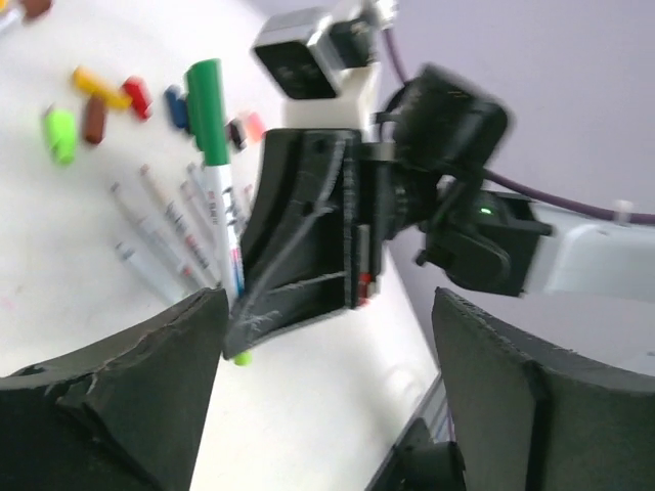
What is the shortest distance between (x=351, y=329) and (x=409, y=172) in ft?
0.931

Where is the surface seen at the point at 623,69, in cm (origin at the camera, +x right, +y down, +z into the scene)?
(45.8, -28.0, 61.5)

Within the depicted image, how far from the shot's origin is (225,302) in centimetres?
15.1

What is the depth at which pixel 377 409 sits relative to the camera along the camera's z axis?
0.483m

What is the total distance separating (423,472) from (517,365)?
441 mm

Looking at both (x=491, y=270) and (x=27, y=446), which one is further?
(x=491, y=270)

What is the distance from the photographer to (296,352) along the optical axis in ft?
1.300

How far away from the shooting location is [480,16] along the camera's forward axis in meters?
0.708

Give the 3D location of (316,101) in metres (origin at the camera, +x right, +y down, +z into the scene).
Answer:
(-0.006, -0.085, 0.229)

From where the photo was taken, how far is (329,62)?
20.5 cm

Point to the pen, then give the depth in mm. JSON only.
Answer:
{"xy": [217, 184], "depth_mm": 172}

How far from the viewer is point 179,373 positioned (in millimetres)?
105

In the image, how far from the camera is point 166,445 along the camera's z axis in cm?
9.8

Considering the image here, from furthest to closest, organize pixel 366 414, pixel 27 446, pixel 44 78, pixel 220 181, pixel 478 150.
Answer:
pixel 366 414
pixel 44 78
pixel 478 150
pixel 220 181
pixel 27 446

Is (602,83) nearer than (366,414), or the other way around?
(366,414)

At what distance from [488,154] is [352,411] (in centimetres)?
30.7

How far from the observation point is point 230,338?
0.596ft

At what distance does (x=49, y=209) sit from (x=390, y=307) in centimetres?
50.4
